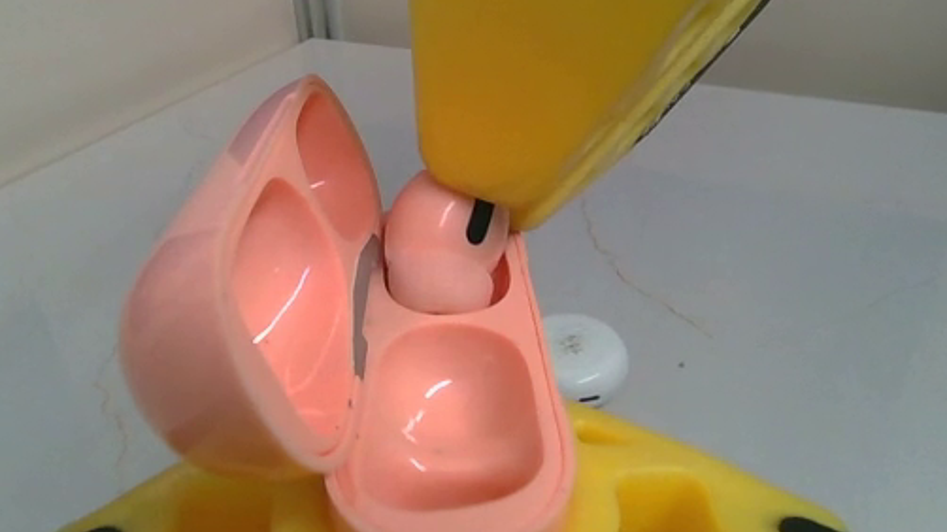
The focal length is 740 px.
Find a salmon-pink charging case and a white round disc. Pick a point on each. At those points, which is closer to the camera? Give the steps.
Salmon-pink charging case: at (389, 425), depth ≈ 7.1 cm
White round disc: at (591, 359), depth ≈ 31.2 cm
Depths: 7.1 < 31.2
Closer to the camera: salmon-pink charging case
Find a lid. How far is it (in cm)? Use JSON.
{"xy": [242, 348], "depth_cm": 5.6}
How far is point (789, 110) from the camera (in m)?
0.565
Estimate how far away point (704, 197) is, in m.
0.459
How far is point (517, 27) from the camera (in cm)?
7.3
